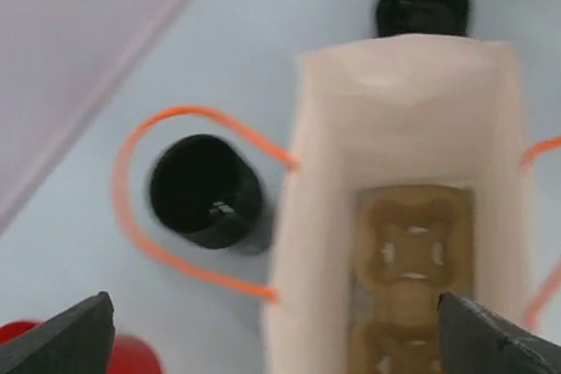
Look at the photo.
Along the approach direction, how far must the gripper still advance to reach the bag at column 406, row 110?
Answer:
It's 8.4 inches.
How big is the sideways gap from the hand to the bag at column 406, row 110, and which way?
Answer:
It comes to 3.4 inches to the right.
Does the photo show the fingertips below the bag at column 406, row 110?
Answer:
Yes.
